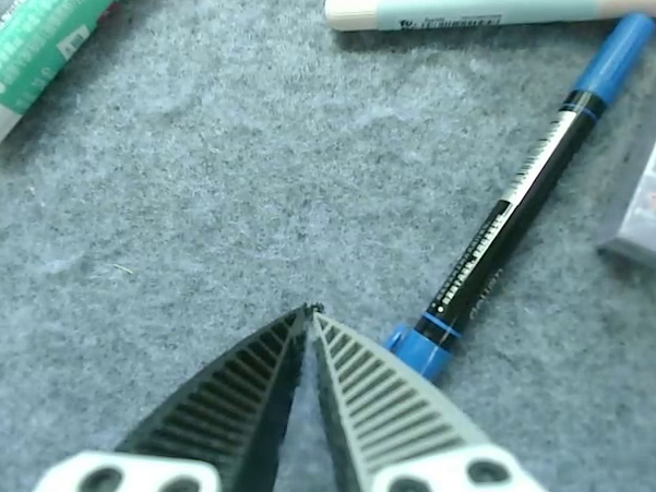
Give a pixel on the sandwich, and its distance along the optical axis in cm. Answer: Can't see any sandwich
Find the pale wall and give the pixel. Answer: No pale wall in view
Check whether the distance from the camera to the surface at x=414, y=440 exceeds 5.3 cm. Answer: Yep
Give the pixel coordinates of the white pen. Answer: x=464, y=7
